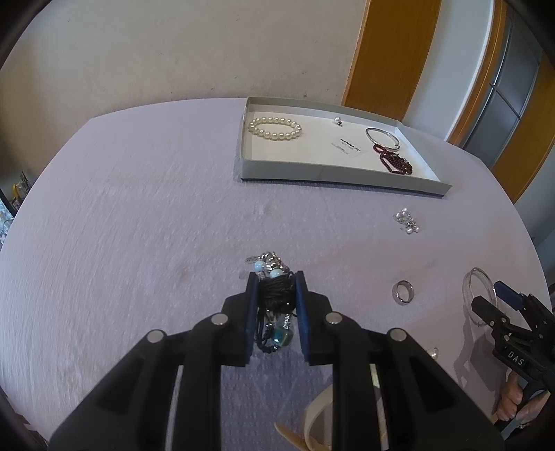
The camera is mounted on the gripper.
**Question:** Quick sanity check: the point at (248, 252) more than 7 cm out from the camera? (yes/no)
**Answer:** Yes.

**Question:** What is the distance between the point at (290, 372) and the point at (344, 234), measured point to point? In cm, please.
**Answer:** 12.7 cm.

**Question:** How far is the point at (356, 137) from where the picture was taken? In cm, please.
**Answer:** 30.8 cm.

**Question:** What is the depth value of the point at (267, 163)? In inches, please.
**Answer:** 7.8 in.

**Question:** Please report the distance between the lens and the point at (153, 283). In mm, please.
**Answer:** 141 mm.

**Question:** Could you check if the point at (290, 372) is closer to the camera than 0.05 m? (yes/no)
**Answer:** No.

